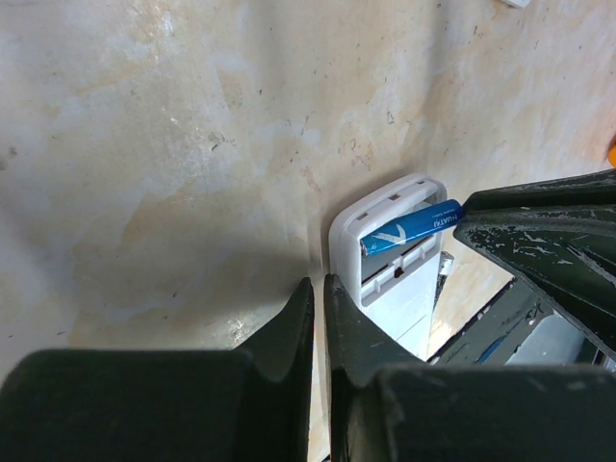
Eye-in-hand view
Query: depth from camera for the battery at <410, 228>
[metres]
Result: 0.150 m
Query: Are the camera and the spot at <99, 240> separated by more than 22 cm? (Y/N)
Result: N
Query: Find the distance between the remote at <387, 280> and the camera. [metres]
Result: 0.162 m
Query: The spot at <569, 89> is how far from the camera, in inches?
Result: 9.7 in
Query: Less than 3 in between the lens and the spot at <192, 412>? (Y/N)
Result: Y
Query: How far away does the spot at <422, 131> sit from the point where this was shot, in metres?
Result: 0.161 m
